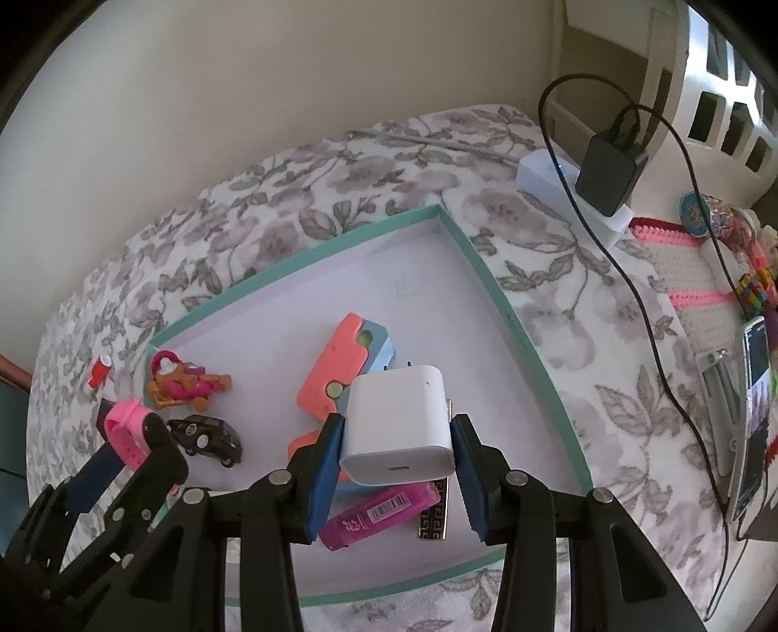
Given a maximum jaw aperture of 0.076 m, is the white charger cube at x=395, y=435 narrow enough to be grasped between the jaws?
Yes
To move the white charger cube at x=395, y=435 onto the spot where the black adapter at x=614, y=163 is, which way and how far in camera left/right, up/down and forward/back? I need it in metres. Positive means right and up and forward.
+0.159, +0.162, +0.044
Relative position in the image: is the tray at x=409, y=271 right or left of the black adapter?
left
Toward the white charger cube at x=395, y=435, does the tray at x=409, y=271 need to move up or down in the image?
down
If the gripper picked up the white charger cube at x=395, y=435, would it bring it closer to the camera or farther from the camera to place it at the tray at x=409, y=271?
farther
